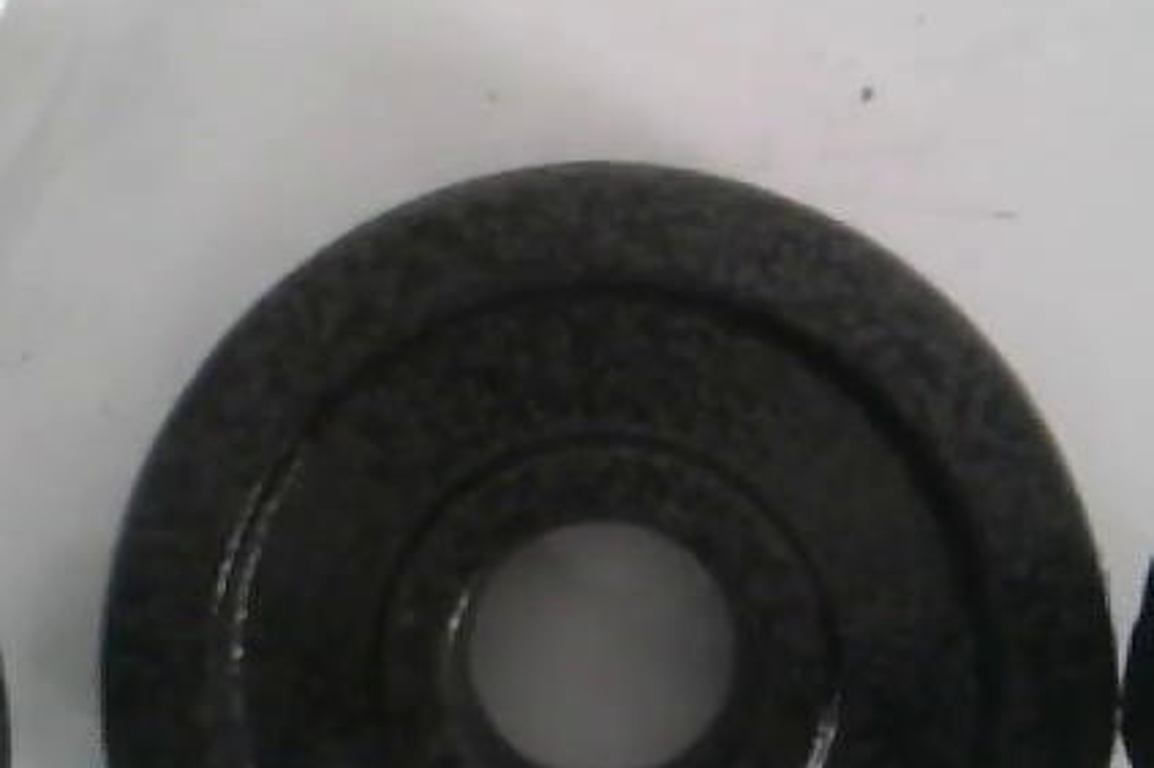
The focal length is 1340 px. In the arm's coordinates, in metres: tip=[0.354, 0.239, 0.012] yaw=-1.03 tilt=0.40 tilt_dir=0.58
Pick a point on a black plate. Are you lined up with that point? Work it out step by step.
Black plate: pixel (608, 616)
Where the gripper would land: (556, 630)
Gap right in the image ≈ 0.005 m
Gap up in the image ≈ 0.001 m
Image right, in the arm's axes = (cos(yaw), sin(yaw)) = (cos(-1.03), sin(-1.03)) = (0.515, -0.857)
Image up, in the arm's axes = (-sin(yaw), cos(yaw)) = (0.857, 0.515)
Move = gap right × image right + gap up × image up = 0.005 × (0.515, -0.857) + 0.001 × (0.857, 0.515) = (0.003, -0.004) m
Goal = tip + move = (0.354, 0.239) + (0.003, -0.004) = (0.357, 0.235) m
Length of the move = √(0.003² + (-0.004)²) = 0.005 m
Lined up (within 0.02 m)? 0.005 < 0.02, so yes
